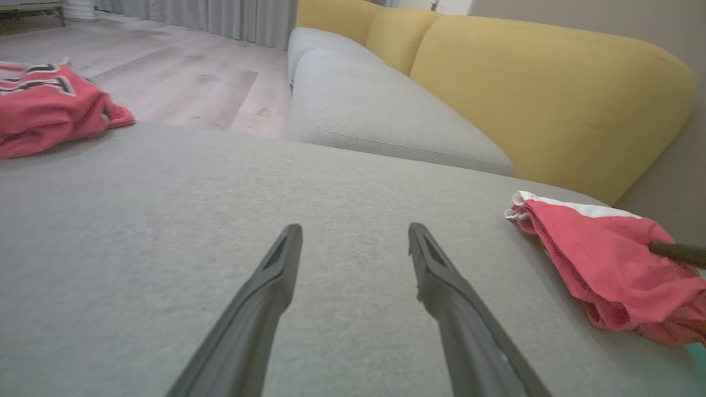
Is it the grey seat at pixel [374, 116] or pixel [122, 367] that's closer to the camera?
Pixel [122, 367]
